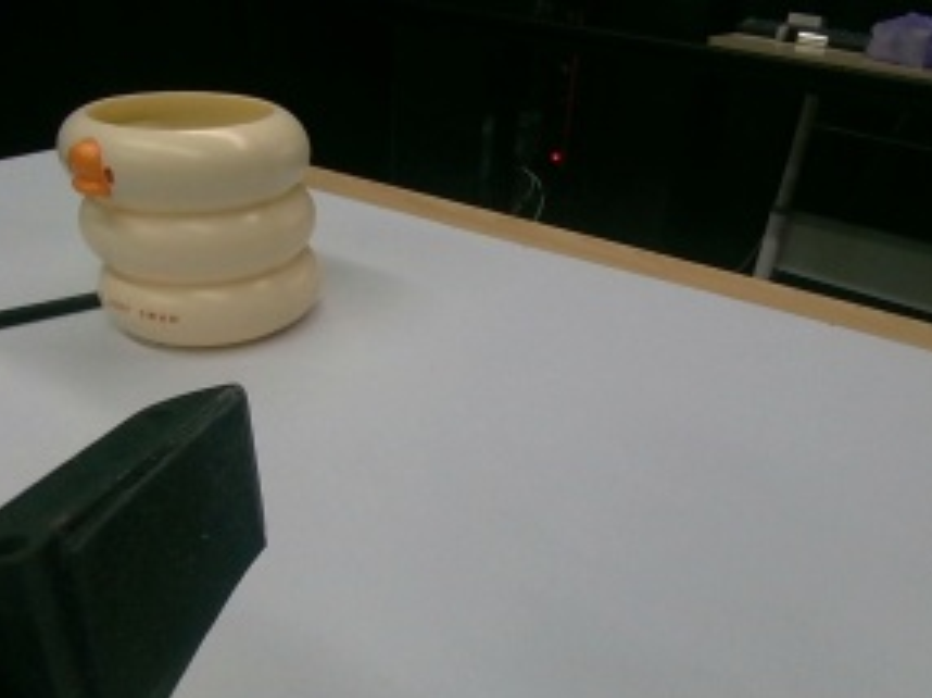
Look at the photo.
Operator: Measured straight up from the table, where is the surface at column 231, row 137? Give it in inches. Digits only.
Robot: 3.7
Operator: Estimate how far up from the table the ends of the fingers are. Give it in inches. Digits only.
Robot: 4.2
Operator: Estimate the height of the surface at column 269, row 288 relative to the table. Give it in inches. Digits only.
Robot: 1.0
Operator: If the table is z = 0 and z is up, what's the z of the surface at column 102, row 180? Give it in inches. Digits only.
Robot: 3.1
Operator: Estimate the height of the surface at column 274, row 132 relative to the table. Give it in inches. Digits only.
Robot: 3.7
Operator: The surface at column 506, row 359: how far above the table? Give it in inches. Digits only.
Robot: 0.0
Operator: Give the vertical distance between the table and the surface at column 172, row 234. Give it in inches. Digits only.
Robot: 2.3
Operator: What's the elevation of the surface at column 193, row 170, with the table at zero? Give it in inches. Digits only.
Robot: 3.3
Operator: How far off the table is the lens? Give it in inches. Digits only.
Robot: 6.8
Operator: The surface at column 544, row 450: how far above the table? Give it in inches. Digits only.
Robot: 0.0
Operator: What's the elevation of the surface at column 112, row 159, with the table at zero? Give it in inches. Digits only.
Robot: 3.5
